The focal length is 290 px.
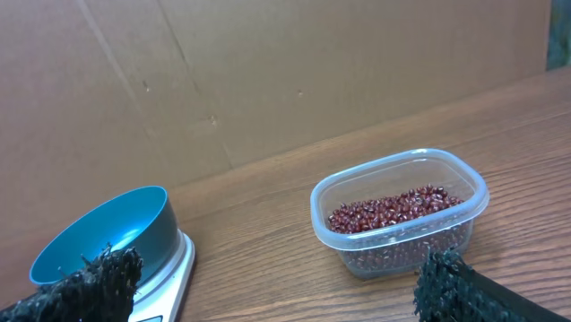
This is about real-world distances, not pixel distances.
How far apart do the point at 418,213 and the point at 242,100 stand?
41.3 cm

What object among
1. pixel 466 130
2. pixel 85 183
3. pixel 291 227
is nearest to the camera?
pixel 291 227

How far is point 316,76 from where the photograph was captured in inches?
22.59

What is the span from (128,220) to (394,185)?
1.257ft

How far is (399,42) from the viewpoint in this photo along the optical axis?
21.58 inches

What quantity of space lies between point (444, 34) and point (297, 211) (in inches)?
17.01

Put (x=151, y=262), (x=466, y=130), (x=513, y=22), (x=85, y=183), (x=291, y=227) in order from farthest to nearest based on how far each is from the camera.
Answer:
(x=85, y=183)
(x=513, y=22)
(x=466, y=130)
(x=291, y=227)
(x=151, y=262)

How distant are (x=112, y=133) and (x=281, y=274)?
1.662 feet

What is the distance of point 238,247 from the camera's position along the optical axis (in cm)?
40.9

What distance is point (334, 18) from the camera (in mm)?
532

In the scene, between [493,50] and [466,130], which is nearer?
[466,130]

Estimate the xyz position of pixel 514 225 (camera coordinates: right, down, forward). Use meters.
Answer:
(0.232, 0.065, 0.294)

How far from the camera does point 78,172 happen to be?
664 mm

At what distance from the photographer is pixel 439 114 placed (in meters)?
0.558

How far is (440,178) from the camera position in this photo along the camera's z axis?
323 millimetres

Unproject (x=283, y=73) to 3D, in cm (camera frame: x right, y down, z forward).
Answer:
(-0.4, -17.1, 57.3)

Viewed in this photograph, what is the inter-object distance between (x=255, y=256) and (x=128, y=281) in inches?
12.00

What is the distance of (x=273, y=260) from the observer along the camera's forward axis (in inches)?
14.31

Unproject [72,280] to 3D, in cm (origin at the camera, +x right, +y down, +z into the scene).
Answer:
(-5.1, 2.9, 6.9)

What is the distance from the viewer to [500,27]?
538 millimetres

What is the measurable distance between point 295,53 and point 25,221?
779mm

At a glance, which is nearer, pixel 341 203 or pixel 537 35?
pixel 341 203

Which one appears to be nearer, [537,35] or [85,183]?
[537,35]
